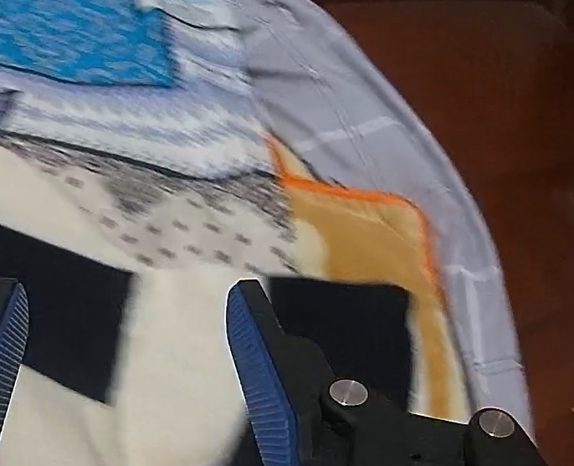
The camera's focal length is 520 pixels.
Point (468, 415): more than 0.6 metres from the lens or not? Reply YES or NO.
NO.
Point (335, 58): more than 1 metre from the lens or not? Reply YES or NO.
NO.
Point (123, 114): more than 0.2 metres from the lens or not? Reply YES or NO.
YES.
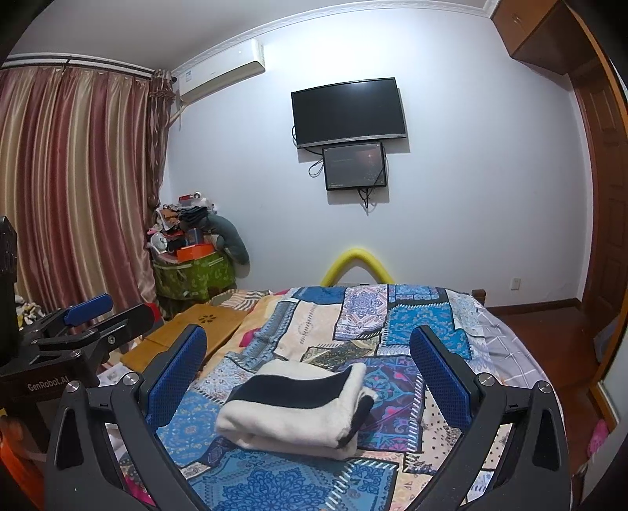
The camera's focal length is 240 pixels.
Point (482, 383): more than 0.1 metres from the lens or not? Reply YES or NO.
NO.
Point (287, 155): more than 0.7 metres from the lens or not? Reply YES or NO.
YES.
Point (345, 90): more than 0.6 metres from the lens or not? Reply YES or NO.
YES.
